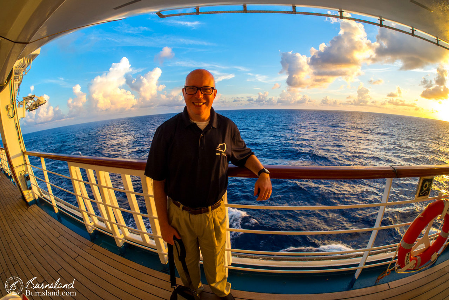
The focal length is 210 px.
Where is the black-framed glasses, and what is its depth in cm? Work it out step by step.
Position in the image: (195, 89)
Opposite edges: (184, 89), (214, 89)
Span in pixels = 214 - 184 = 30 px
Actual span ≈ 15.0 cm
Depth = focal length · actual span / span in pixels = 210 · 15.0 / 30 = 105.0 cm
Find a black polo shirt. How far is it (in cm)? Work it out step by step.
Position in the image: (195, 158)
Opposite edges: (152, 178), (239, 136)
Span in pixels = √((239 - 152)² + (178 - 136)²) = 97 px
Actual span ≈ 49.3 cm
Depth = focal length · actual span / span in pixels = 210 · 49.3 / 97 = 106.7 cm
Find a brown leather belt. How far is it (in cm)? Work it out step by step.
Position in the image: (198, 209)
Opposite edges: (173, 203), (219, 207)
Span in pixels = √((219 - 173)² + (207 - 203)²) = 46 px
Actual span ≈ 24.8 cm
Depth = focal length · actual span / span in pixels = 210 · 24.8 / 46 = 113.2 cm
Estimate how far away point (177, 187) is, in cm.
107.7
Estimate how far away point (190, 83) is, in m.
1.014
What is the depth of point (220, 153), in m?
1.064
